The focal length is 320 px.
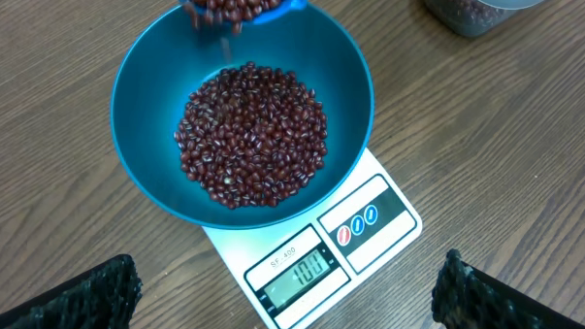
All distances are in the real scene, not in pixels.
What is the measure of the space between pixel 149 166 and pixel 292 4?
140 millimetres

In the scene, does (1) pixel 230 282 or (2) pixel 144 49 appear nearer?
(2) pixel 144 49

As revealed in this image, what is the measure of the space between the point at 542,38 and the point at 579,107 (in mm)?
84

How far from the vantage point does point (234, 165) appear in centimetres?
24.0

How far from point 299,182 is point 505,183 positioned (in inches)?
7.90

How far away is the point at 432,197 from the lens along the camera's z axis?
0.946 feet

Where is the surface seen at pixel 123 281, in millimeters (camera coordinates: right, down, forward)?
(-47, 33, 88)

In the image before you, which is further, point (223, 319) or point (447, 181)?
point (447, 181)

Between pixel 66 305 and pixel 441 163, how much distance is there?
0.985 feet

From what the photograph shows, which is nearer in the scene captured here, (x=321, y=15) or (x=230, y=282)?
(x=321, y=15)

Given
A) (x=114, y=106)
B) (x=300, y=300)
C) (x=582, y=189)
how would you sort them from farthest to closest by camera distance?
(x=582, y=189)
(x=300, y=300)
(x=114, y=106)

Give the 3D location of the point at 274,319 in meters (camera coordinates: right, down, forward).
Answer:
(-0.014, 0.121, 0.245)

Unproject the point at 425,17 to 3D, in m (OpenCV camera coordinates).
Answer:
(0.146, -0.161, 0.343)

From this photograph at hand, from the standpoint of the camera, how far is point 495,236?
0.916ft

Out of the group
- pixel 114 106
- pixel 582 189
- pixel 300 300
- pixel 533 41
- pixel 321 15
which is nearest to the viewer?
pixel 114 106

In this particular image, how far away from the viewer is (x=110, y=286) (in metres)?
0.082

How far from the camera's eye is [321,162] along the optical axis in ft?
0.807

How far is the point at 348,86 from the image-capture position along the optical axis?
22.9 centimetres

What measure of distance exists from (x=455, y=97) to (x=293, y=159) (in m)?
0.191

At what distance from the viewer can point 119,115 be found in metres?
0.201

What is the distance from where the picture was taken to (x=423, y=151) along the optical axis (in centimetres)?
30.0

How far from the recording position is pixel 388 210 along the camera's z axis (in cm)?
26.7

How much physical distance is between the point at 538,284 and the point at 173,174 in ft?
1.043
